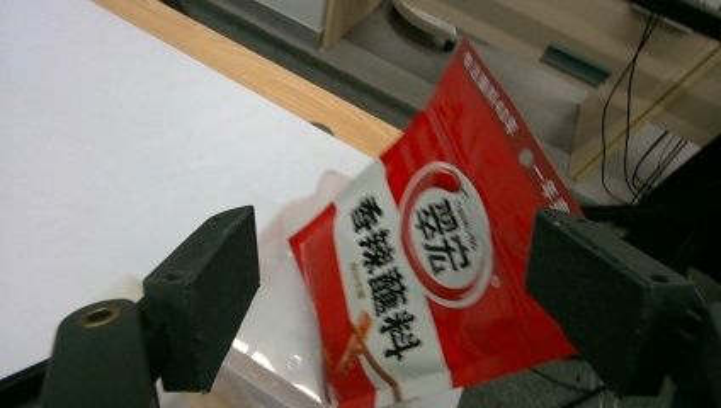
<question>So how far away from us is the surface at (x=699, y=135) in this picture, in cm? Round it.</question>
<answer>115 cm, roughly.</answer>
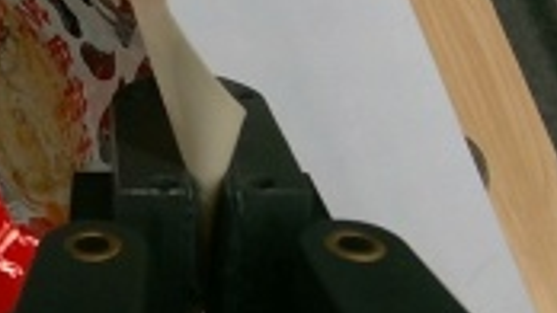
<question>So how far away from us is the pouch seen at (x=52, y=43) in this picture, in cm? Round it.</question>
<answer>12 cm, roughly.</answer>
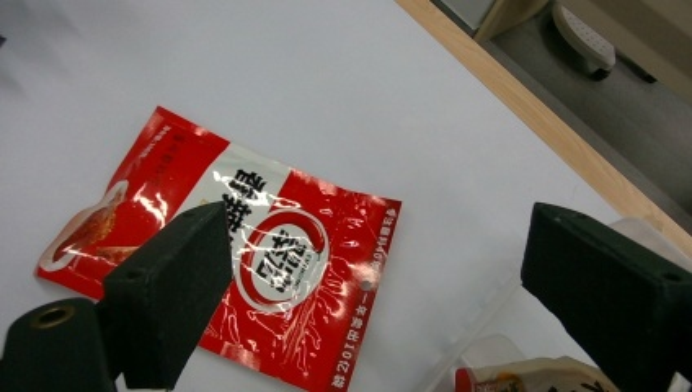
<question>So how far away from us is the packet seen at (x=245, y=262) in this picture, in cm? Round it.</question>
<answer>26 cm, roughly.</answer>
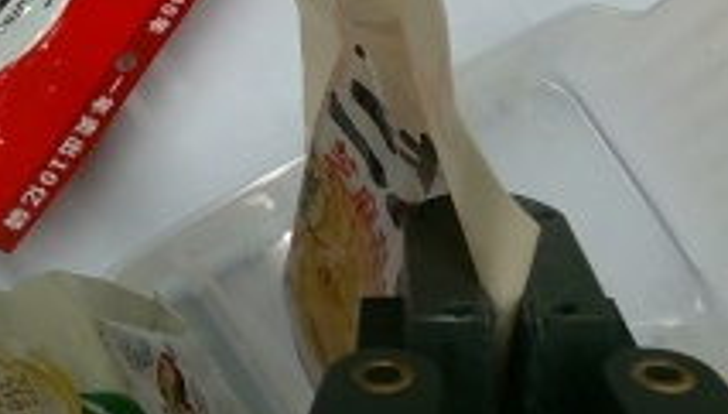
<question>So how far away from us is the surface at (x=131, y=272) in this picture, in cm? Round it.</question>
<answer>27 cm, roughly.</answer>
